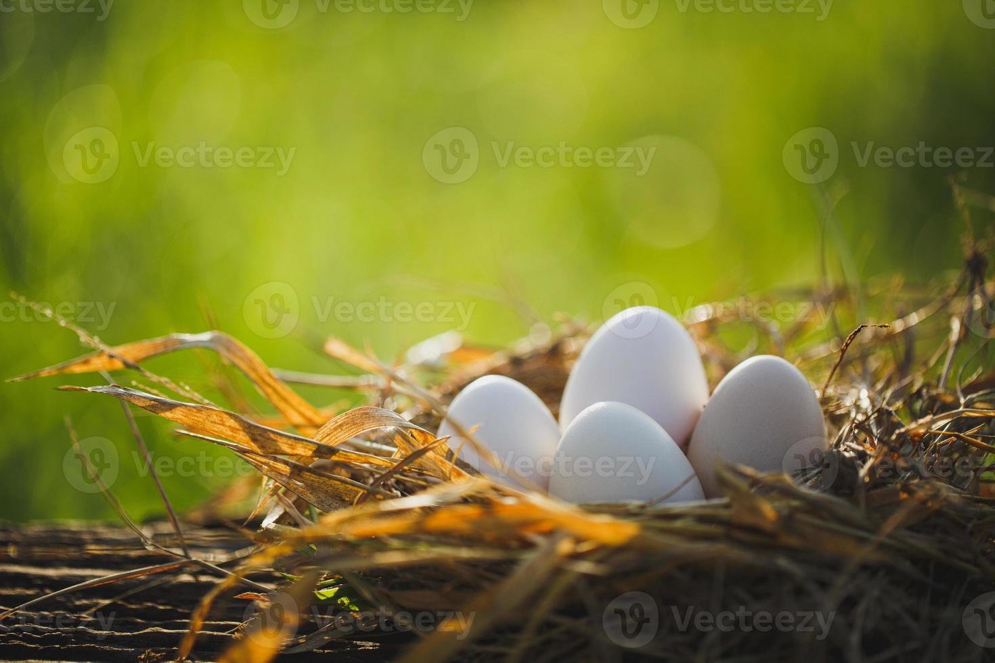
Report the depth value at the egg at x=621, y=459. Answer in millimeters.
291

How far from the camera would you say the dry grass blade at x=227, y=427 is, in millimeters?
291

